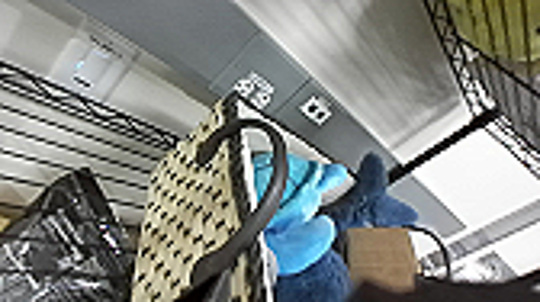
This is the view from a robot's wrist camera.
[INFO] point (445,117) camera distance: 0.734 m.
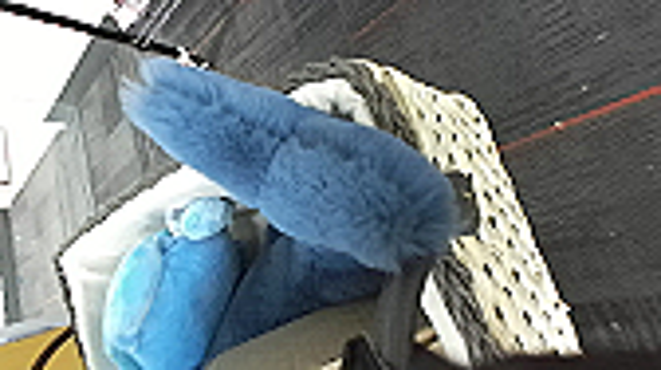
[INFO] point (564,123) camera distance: 0.496 m.
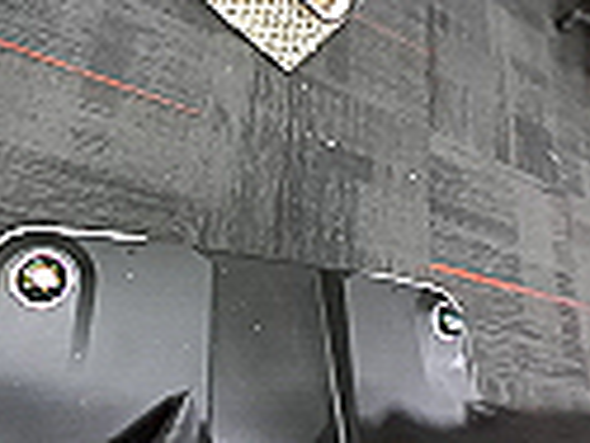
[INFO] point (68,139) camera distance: 0.676 m.
